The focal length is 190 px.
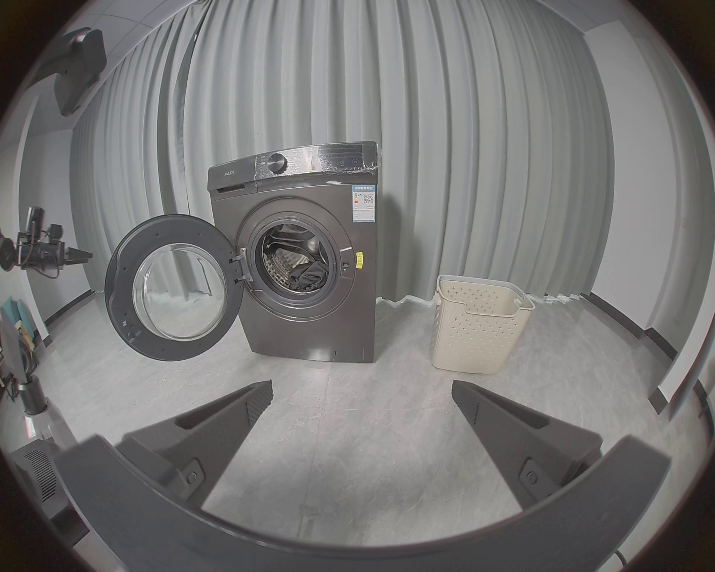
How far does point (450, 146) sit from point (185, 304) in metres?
2.297

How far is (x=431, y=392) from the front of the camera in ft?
2.245

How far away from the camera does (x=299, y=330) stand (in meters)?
0.775

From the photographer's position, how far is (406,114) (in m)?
0.820

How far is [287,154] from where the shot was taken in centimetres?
50.0

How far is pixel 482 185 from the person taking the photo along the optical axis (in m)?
0.988

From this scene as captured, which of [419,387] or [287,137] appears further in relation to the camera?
[287,137]

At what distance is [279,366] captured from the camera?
32.29 inches

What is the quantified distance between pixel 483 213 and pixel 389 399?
1.189 meters

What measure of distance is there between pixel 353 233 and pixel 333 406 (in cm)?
62.3

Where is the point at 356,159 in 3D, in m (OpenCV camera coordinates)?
(-0.004, -0.362, 0.497)

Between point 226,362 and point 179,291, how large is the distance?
3.181ft

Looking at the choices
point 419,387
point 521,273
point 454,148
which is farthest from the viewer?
point 521,273

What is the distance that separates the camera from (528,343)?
85.7 cm

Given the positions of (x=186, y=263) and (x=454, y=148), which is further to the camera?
(x=186, y=263)

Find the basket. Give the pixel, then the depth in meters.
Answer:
[480,324], 0.642 meters

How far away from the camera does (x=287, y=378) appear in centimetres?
76.6

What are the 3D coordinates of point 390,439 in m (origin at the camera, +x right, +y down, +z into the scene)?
(0.105, 0.503, 0.525)
